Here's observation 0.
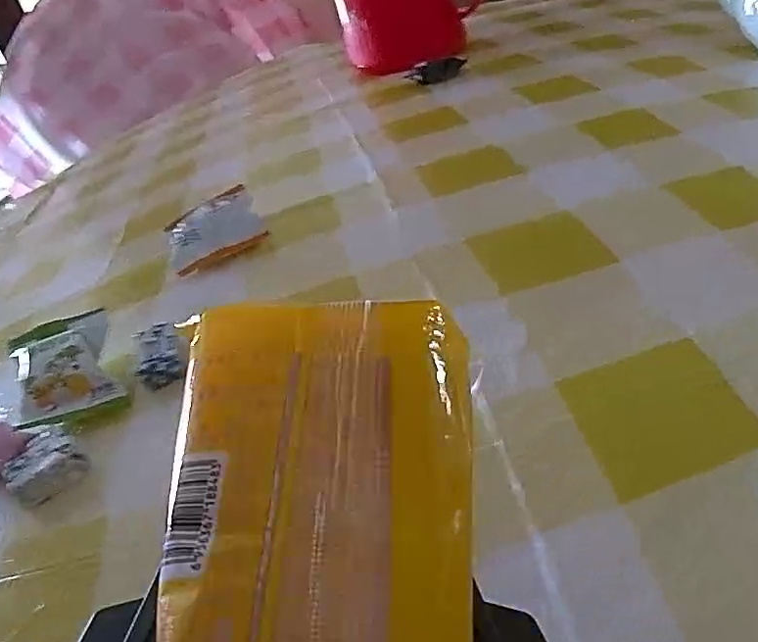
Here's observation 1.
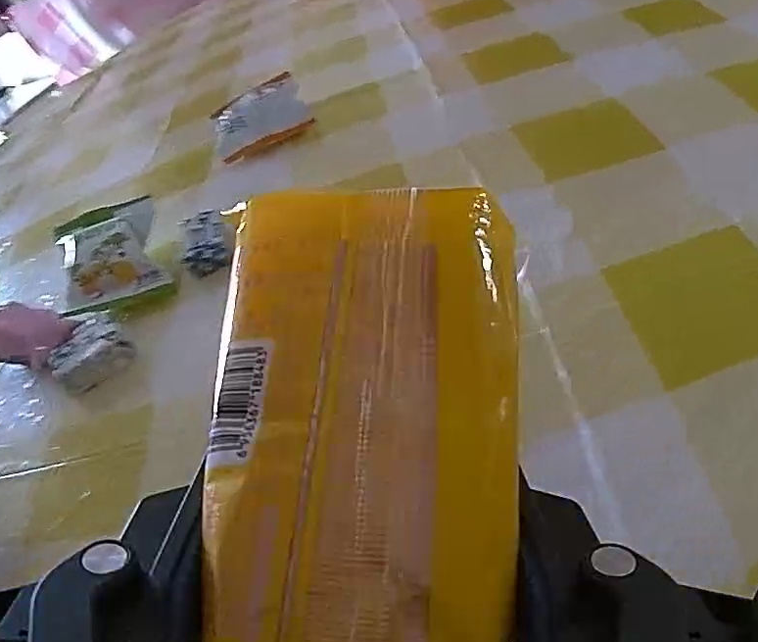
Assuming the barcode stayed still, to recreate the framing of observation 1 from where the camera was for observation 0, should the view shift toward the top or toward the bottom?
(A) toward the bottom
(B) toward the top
A

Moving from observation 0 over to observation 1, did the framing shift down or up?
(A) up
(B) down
B

